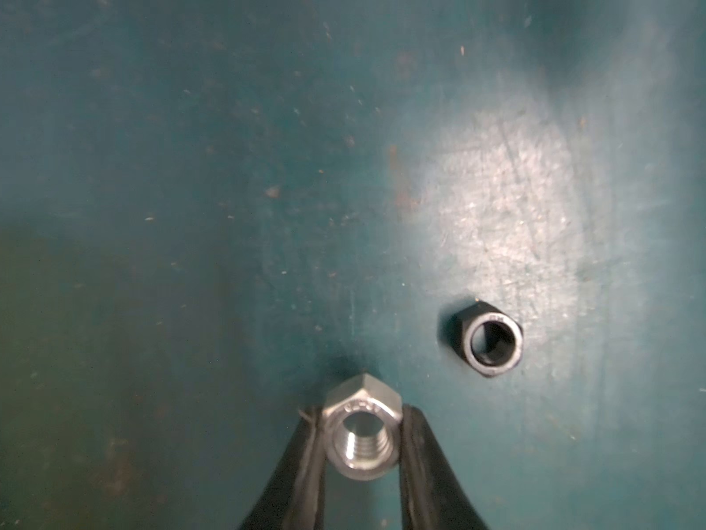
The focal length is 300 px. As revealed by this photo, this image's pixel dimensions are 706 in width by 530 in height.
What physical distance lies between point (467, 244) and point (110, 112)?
0.459 ft

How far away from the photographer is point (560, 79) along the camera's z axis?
102 millimetres

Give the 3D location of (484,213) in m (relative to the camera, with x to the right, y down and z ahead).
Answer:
(0.048, -0.018, 0.106)

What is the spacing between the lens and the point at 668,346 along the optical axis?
0.11 metres

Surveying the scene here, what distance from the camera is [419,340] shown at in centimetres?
11.1

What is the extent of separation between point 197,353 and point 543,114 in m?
0.15

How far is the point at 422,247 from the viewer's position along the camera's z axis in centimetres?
10.8

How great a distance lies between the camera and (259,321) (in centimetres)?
11.4

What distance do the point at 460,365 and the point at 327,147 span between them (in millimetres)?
90

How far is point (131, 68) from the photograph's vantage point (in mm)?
110

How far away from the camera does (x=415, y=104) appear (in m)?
0.10

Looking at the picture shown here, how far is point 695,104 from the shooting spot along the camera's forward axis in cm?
9.9

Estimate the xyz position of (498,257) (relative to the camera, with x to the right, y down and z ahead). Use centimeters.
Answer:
(5.4, -0.3, 10.7)

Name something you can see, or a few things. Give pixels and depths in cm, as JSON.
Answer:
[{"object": "silver nut", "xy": [362, 441], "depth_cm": 9.5}, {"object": "black nut", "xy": [490, 339], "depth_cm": 10.6}]
